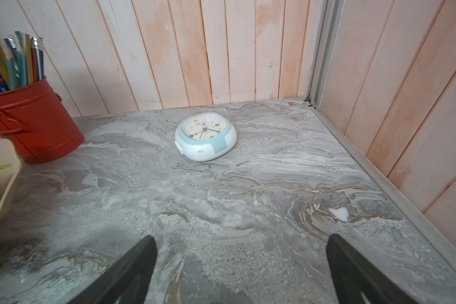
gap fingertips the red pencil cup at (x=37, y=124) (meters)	0.383
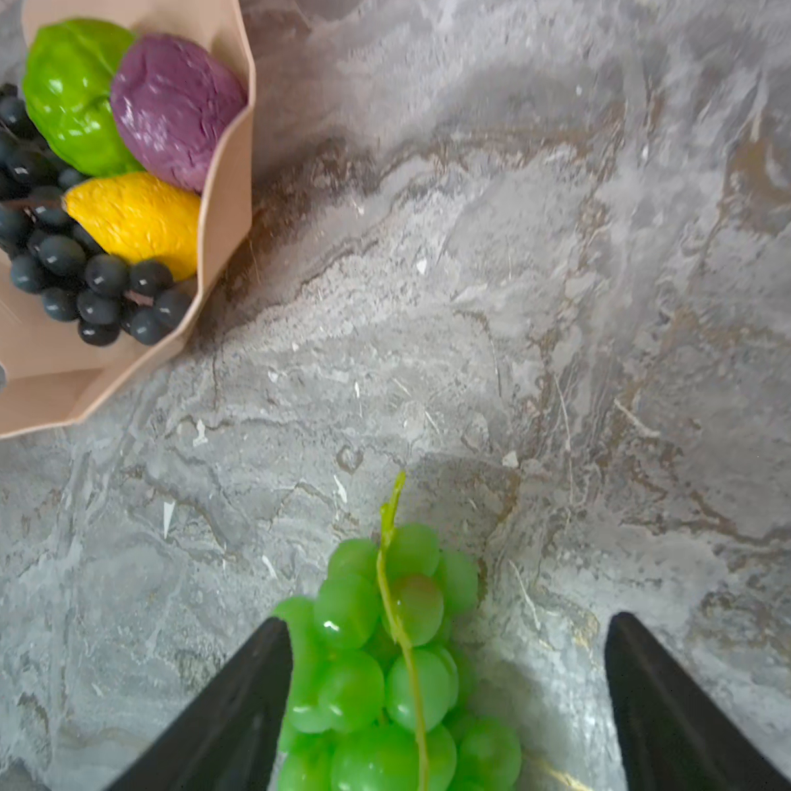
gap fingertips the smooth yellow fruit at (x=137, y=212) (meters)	0.228
